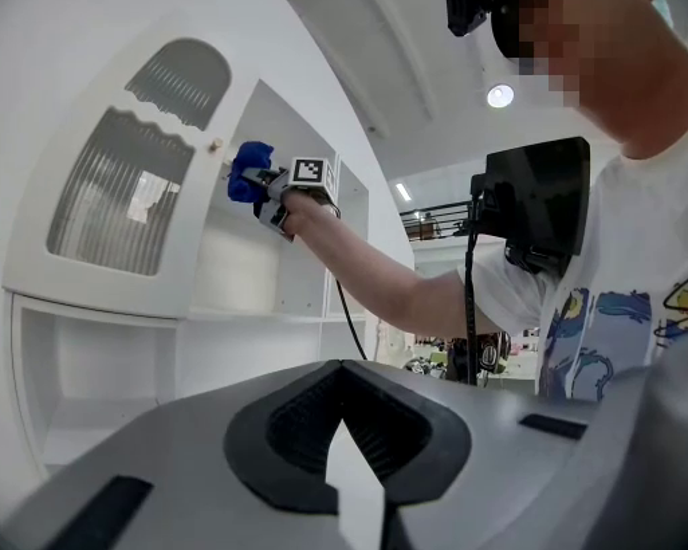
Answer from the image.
<question>Compare the spot at [345, 173] with the spot at [258, 307]: which one is closer to the camera?
a) the spot at [258, 307]
b) the spot at [345, 173]</question>
<answer>a</answer>
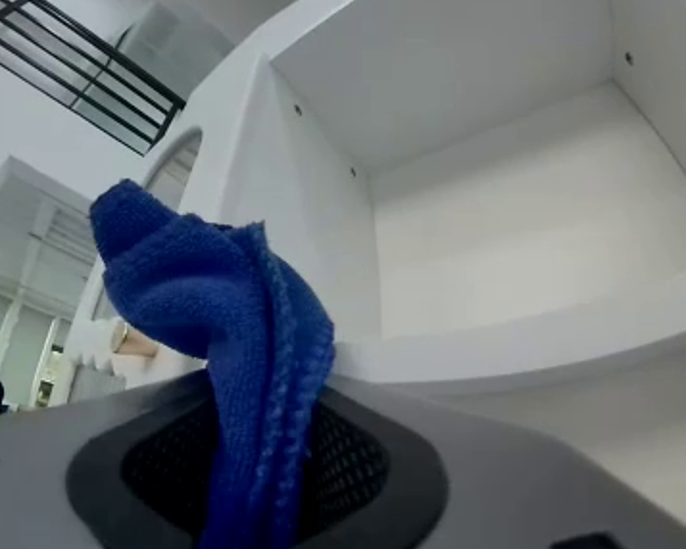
<question>Compare the spot at [256, 382] with the spot at [183, 71]: which one is closer to the camera?
a) the spot at [256, 382]
b) the spot at [183, 71]</question>
<answer>a</answer>
